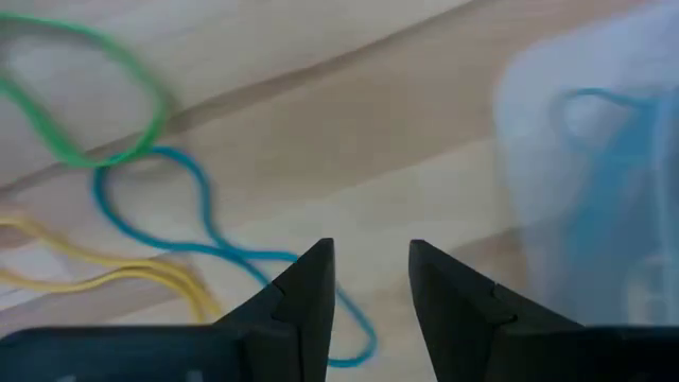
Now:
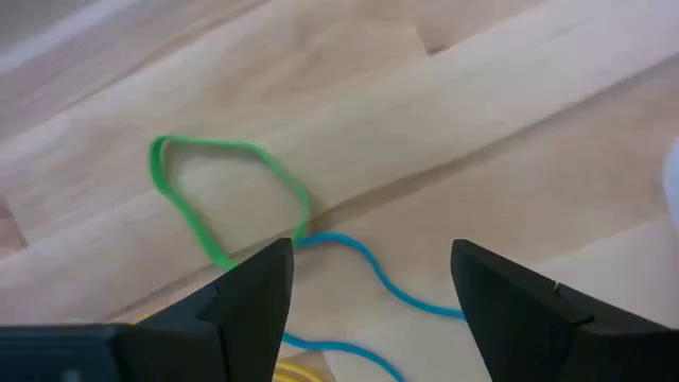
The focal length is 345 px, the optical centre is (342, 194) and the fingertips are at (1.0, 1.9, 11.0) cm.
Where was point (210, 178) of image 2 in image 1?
[46, 65]
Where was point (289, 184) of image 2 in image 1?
[140, 79]
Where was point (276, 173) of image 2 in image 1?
[125, 65]
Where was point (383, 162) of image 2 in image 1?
[243, 63]
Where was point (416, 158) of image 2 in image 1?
[278, 60]
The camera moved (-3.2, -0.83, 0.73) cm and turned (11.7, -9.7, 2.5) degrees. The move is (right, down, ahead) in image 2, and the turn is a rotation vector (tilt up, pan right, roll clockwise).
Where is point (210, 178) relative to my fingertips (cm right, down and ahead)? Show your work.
In image 1: (46, 65)
Lens distortion: small
With the camera's turn undone = (46, 65) rotated by (-11.7, 9.7, -2.5) degrees = (143, 160)
Disparity in x = 143 - 210 = -67 px
Pixels from centre = 143 - 342 = -199 px
Depth = (focal length × move right - pixels from centre × move ahead) / disparity = (345 × (-3.2) - (-199) × 0.73) / (-67) = (-1104 - (-145.27)) / (-67) = -958.73 / (-67) = 14.3 cm
Right of the camera = (x - centre x) × depth / focal length = (210 - 342) × 14.3 / 345 = -5.5 cm
Down from the camera = (y - centre y) × depth / focal length = (178 - 194) × 14.3 / 345 = -0.7 cm
From the fingertips = (right, down, depth) - fingertips = (-5.5, -0.7, 14.3) - (1.0, 1.9, 11.0) = (-6.5, -2.6, 3.3) cm
Is that point where the fingertips would close? no
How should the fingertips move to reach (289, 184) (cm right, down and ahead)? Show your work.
In image 1: (140, 79)
Lens distortion: small
With the camera's turn undone = (140, 79) rotated by (-11.7, 9.7, -2.5) degrees = (216, 166)
Disparity in x = 216 - 289 = -73 px
Pixels from centre = 216 - 342 = -126 px
Depth = (focal length × move right - pixels from centre × move ahead) / disparity = (345 × (-3.2) - (-126) × 0.73) / (-73) = (-1104 - (-91.98)) / (-73) = -1012.02 / (-73) = 13.9 cm
Right of the camera = (x - centre x) × depth / focal length = (289 - 342) × 13.9 / 345 = -2.1 cm
Down from the camera = (y - centre y) × depth / focal length = (184 - 194) × 13.9 / 345 = -0.4 cm
From the fingertips = (right, down, depth) - fingertips = (-2.1, -0.4, 13.9) - (1.0, 1.9, 11.0) = (-3.1, -2.3, 2.9) cm
Is that point where the fingertips would close? no
